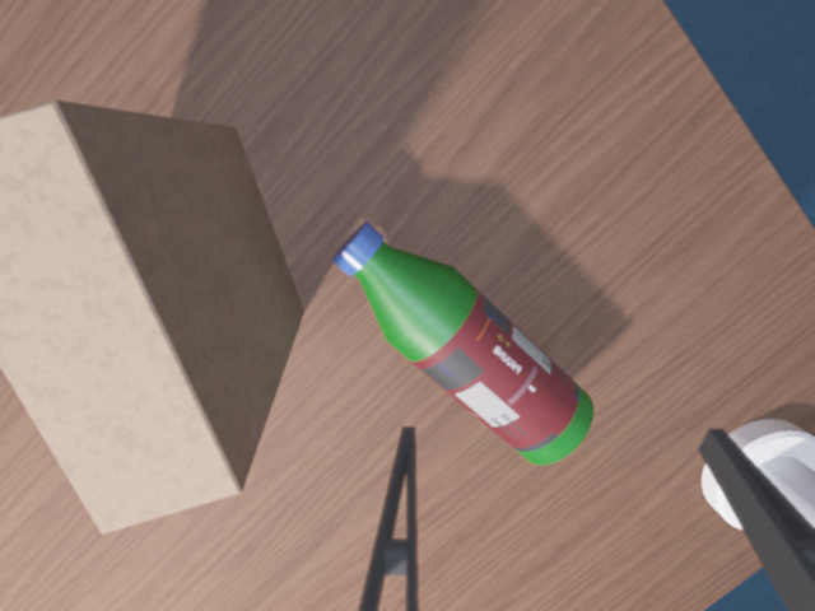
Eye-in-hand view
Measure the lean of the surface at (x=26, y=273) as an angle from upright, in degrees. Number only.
90
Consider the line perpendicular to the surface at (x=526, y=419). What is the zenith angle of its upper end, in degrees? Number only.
9
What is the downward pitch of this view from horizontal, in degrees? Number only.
72
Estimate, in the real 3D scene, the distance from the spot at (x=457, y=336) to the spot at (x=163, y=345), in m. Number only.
0.17
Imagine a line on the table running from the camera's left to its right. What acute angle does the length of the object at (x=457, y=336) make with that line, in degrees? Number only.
44
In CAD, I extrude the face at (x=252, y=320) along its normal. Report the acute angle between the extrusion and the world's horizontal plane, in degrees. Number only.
0
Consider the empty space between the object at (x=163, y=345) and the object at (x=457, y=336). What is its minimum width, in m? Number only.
0.03
